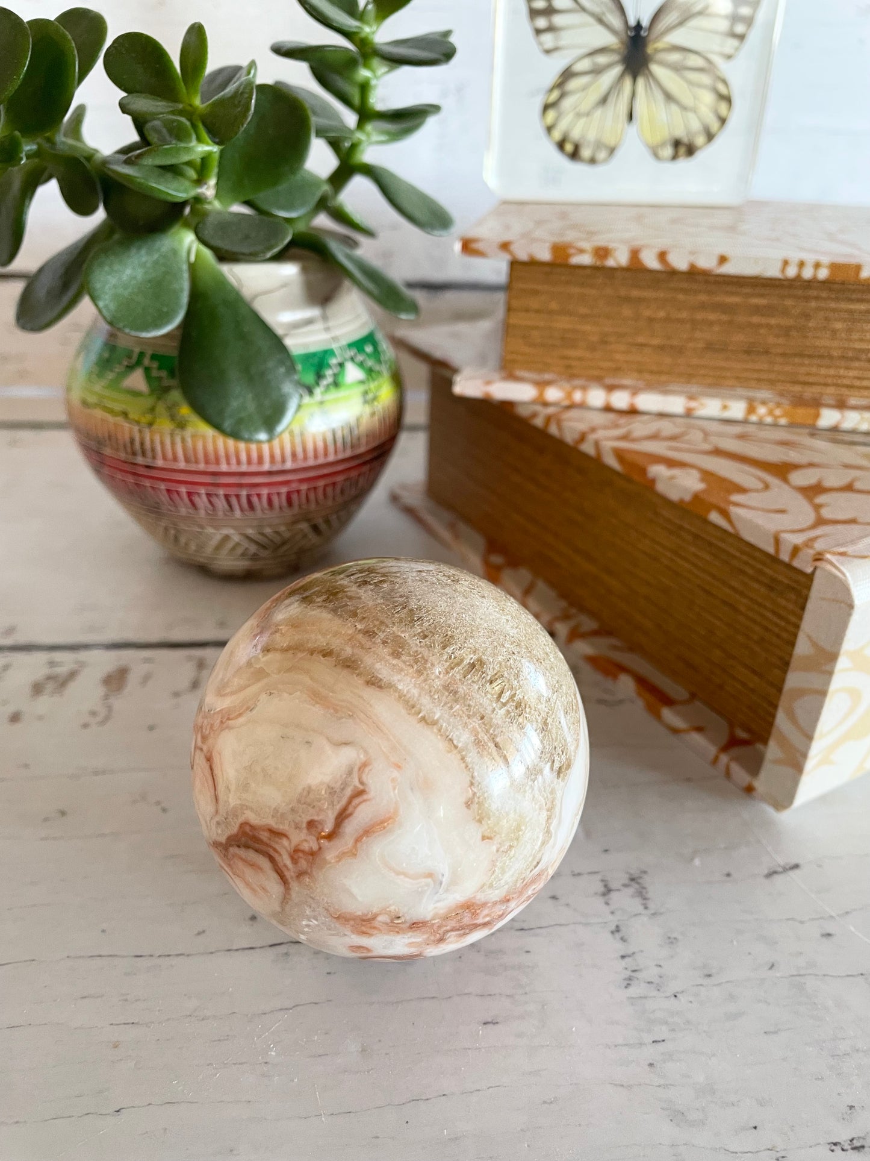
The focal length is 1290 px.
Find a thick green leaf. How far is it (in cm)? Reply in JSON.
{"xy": [235, 360], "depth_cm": 30.6}
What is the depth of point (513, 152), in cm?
36.3
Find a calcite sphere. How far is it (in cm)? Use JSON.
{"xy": [391, 758], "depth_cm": 23.3}
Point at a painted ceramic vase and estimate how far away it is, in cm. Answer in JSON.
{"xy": [237, 475], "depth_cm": 33.4}
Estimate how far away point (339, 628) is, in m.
0.243
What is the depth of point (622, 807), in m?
0.303
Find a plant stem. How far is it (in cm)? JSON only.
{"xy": [360, 128], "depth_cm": 33.6}
